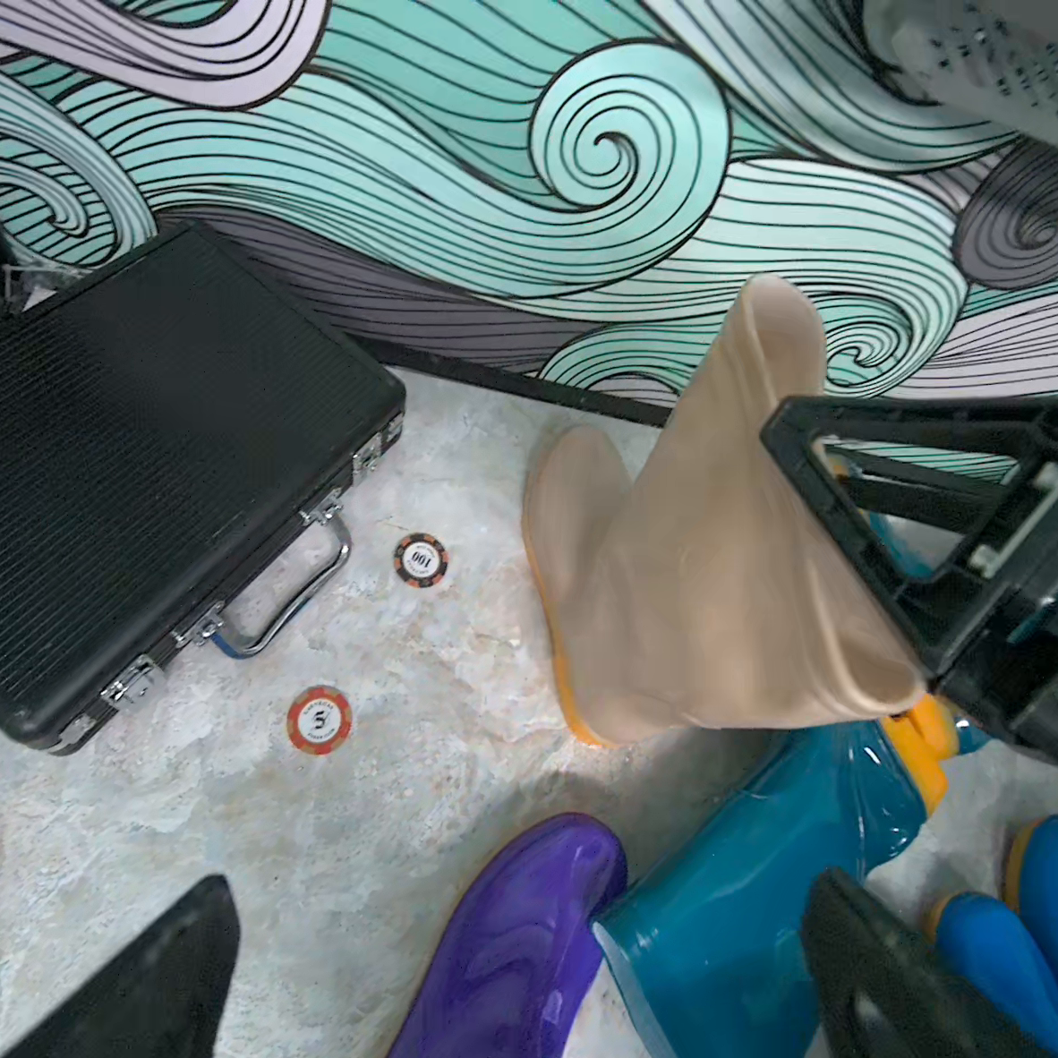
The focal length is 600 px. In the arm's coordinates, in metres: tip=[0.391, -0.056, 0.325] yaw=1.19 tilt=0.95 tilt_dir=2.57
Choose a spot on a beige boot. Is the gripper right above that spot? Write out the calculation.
Beige boot: at (715, 620)
Going straight down, the gripper lands at: (393, 871)
Error right in the picture ~ 0.113 m
Error up in the picture ~ 0.089 m
Picture right, in the arm's axes = (cos(yaw), sin(yaw)) = (cos(1.19), sin(1.19)) = (0.372, 0.928)
Picture up, in the arm's axes = (-sin(yaw), cos(yaw)) = (-0.928, 0.372)
Move = error right * picture right + error up * picture up = 0.113 * (0.372, 0.928) + 0.089 * (-0.928, 0.372) = (-0.041, 0.138) m
New position = tip + move = (0.391, -0.056) + (-0.041, 0.138) = (0.350, 0.082) m
Length of the move = sqrt((-0.041)**2 + 0.138**2) = 0.144 m
Lined up (within 0.02 m)? 0.144 >= 0.02, so no
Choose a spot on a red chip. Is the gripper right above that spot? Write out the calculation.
Red chip: at (321, 718)
Going straight down, the gripper lands at: (393, 871)
Error right in the picture ~ -0.054 m
Error up in the picture ~ 0.084 m
Picture right, in the arm's axes = (cos(yaw), sin(yaw)) = (cos(1.19), sin(1.19)) = (0.372, 0.928)
Picture up, in the arm's axes = (-sin(yaw), cos(yaw)) = (-0.928, 0.372)
Move = error right * picture right + error up * picture up = -0.054 * (0.372, 0.928) + 0.084 * (-0.928, 0.372) = (-0.098, -0.019) m
New position = tip + move = (0.391, -0.056) + (-0.098, -0.019) = (0.293, -0.075) m
Length of the move = sqrt((-0.098)**2 + (-0.019)**2) = 0.100 m
Lined up (within 0.02 m)? 0.100 >= 0.02, so no
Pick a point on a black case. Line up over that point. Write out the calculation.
Black case: at (41, 505)
Going straight down, the gripper lands at: (393, 871)
Error right in the picture ~ -0.217 m
Error up in the picture ~ 0.177 m
Picture right, in the arm's axes = (cos(yaw), sin(yaw)) = (cos(1.19), sin(1.19)) = (0.372, 0.928)
Picture up, in the arm's axes = (-sin(yaw), cos(yaw)) = (-0.928, 0.372)
Move = error right * picture right + error up * picture up = -0.217 * (0.372, 0.928) + 0.177 * (-0.928, 0.372) = (-0.245, -0.136) m
New position = tip + move = (0.391, -0.056) + (-0.245, -0.136) = (0.146, -0.192) m
Length of the move = sqrt((-0.245)**2 + (-0.136)**2) = 0.280 m
Lined up before the move (within 0.02 m)? 0.280 >= 0.02, so no
